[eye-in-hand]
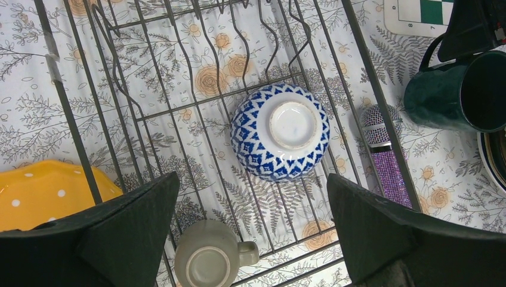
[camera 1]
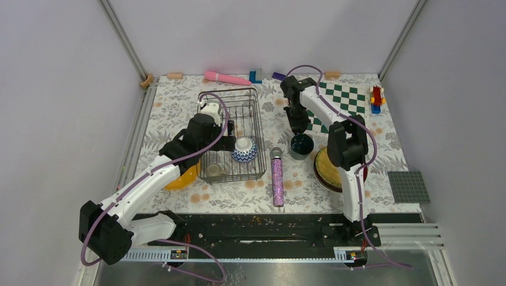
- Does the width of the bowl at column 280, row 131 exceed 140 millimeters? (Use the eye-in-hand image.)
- No.
